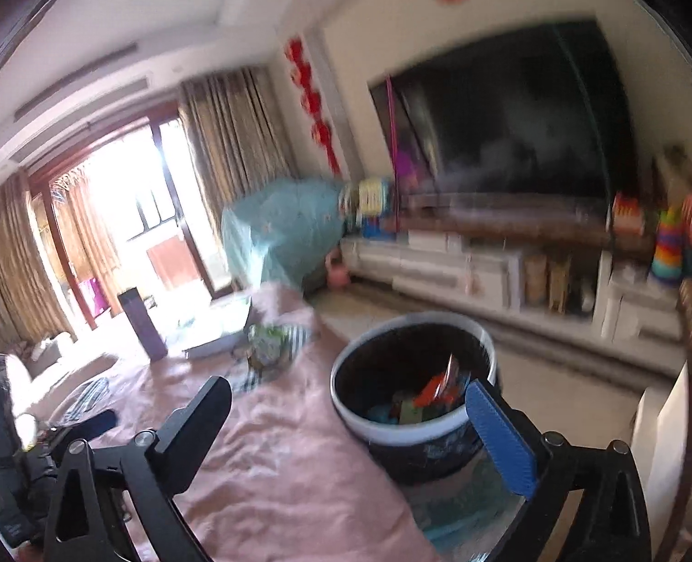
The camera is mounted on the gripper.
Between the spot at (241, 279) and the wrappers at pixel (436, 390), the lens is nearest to the wrappers at pixel (436, 390).
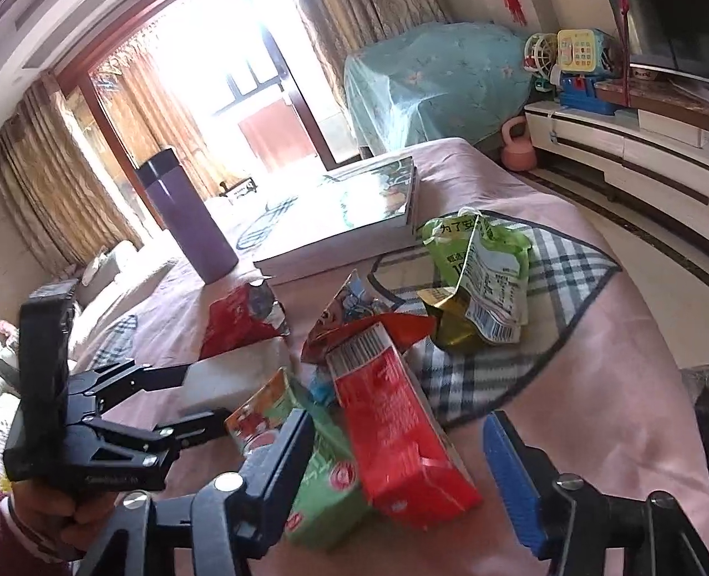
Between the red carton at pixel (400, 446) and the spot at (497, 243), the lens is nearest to the red carton at pixel (400, 446).
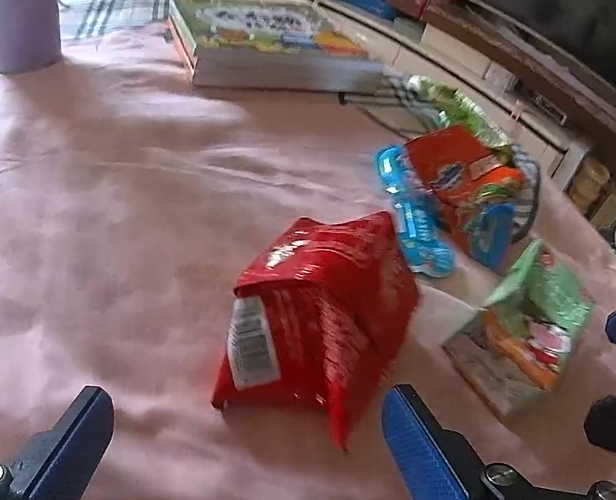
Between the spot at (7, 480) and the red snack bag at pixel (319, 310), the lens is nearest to the spot at (7, 480).
